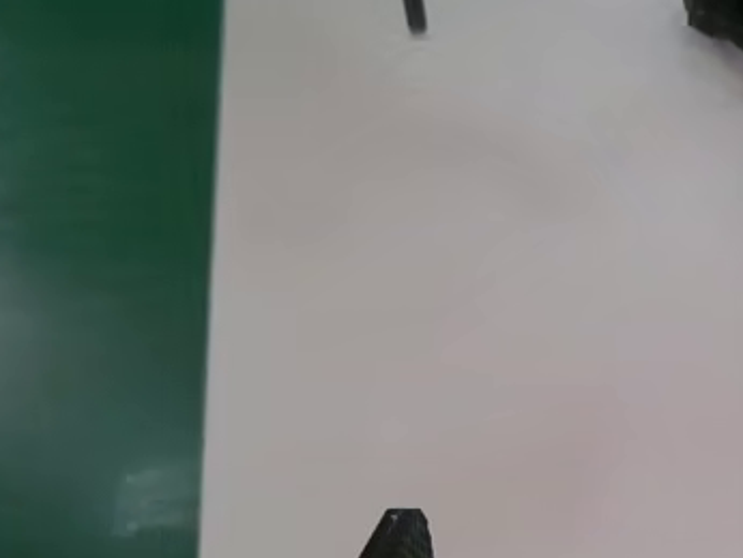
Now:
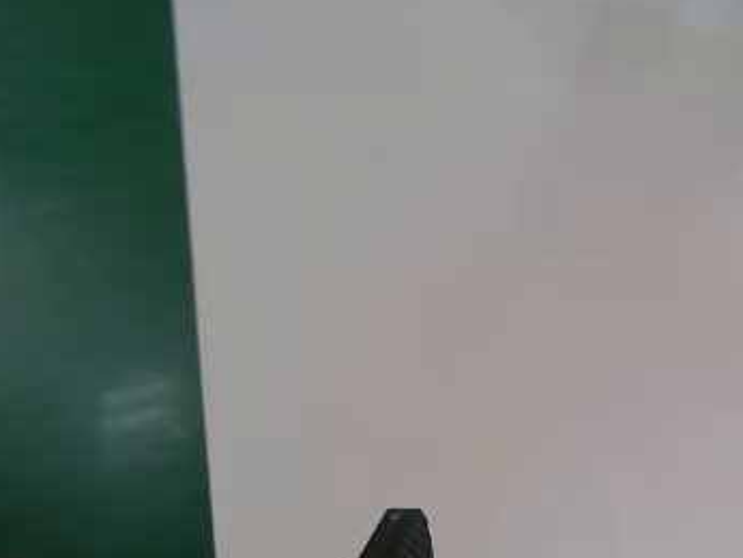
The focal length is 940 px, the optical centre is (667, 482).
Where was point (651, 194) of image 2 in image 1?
[637, 358]
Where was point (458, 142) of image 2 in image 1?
[461, 301]
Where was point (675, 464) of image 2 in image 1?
out of view
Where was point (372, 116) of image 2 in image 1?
[384, 273]
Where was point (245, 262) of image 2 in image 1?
[251, 402]
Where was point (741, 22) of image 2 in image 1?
[734, 201]
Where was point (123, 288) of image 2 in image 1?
[148, 387]
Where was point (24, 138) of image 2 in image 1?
[74, 242]
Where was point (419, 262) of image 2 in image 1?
[413, 411]
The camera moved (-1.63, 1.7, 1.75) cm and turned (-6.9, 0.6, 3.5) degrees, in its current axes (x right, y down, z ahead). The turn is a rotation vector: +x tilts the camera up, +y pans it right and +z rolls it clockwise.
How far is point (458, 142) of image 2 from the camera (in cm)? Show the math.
In image 1: (461, 301)
Lens distortion: small
Without the rotation = (461, 301) rotated by (6.9, -0.6, -3.5) degrees = (430, 194)
Disparity in y = 194 - 142 = 52 px
Pixels from centre = 194 - 482 = -288 px
Depth = (focal length * move down - pixels from centre * move ahead) / disparity = (940 * 1.7 - (-288) * 1.75) / 52 = (1598 - (-504)) / 52 = 2102 / 52 = 40.4 cm
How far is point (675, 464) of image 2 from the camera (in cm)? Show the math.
In image 1: out of view, so can't triangulate
Estimated depth ~ 35.9 cm
